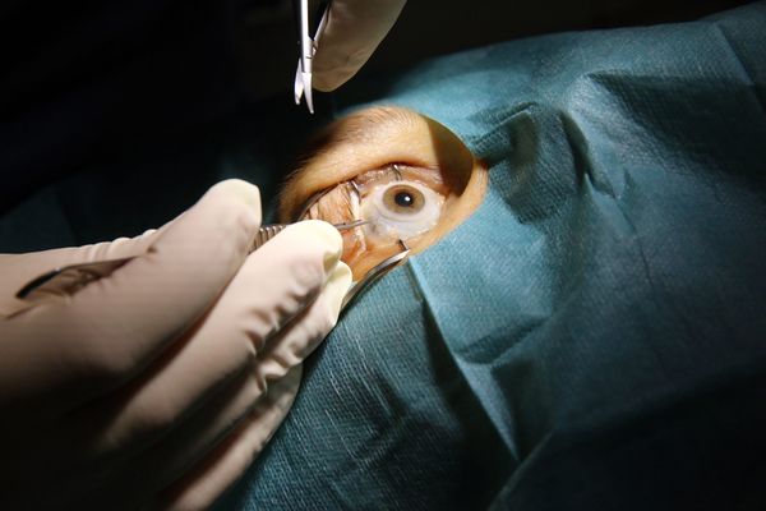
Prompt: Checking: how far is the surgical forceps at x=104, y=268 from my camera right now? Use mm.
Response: Maybe 221 mm.

